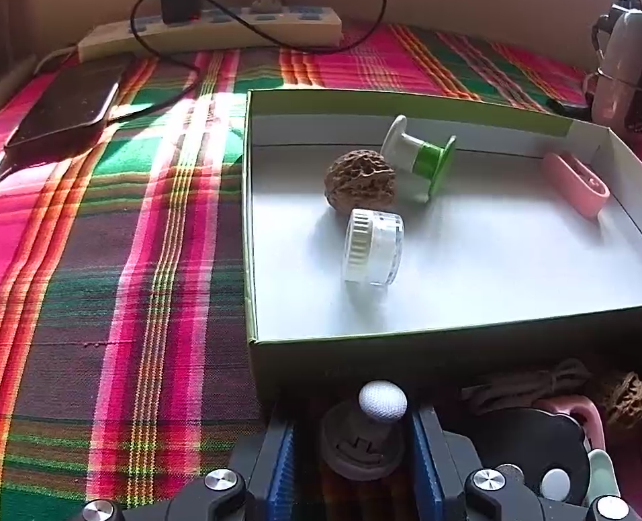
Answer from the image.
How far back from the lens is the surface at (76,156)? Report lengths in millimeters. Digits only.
213
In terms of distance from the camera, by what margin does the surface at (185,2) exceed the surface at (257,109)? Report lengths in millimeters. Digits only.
127
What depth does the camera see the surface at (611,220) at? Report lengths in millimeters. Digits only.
211
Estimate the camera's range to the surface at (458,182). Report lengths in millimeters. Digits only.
213
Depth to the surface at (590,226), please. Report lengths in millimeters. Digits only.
203
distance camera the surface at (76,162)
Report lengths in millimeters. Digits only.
208
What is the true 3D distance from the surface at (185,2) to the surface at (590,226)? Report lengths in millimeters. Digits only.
385
